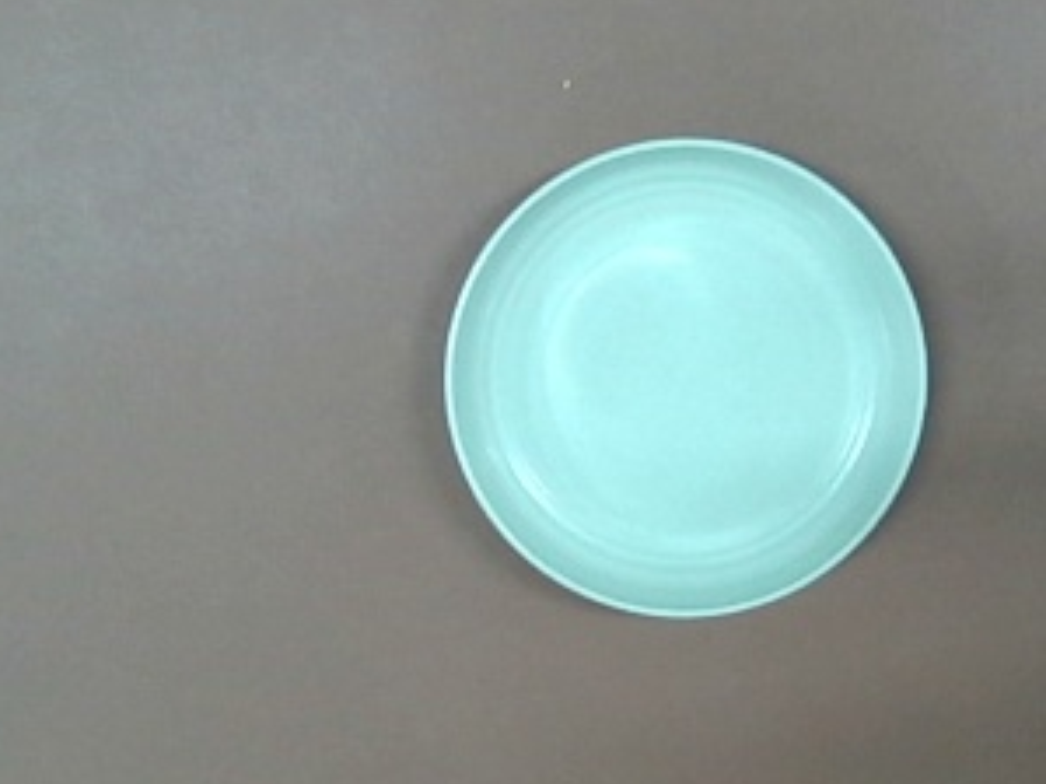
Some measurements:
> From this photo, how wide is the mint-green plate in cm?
Approx. 18.7 centimeters
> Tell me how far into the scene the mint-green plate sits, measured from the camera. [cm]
Approx. 54.3 centimeters
